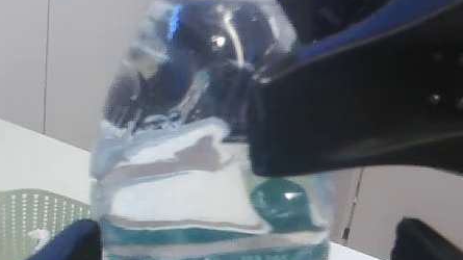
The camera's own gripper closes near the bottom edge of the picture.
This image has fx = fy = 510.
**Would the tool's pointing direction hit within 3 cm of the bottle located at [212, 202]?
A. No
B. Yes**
B.

